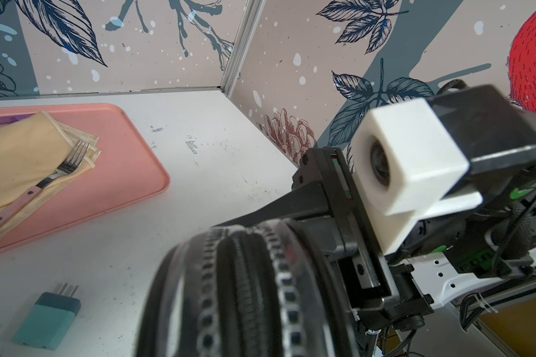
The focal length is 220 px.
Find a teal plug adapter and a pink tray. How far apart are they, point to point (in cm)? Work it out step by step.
Teal plug adapter: at (54, 311), depth ~ 25.0 cm
Pink tray: at (128, 177), depth ~ 42.8 cm
Difference across the image ~ 14.4 cm
Depth difference = 42.8 - 25.0 = 17.8 cm
Straight-line distance = sqrt(difference across the image**2 + depth difference**2) = sqrt(14.4**2 + 17.8**2) = 22.9 cm
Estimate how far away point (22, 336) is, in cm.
22.9
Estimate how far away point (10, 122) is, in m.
0.384
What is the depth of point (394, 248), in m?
0.119
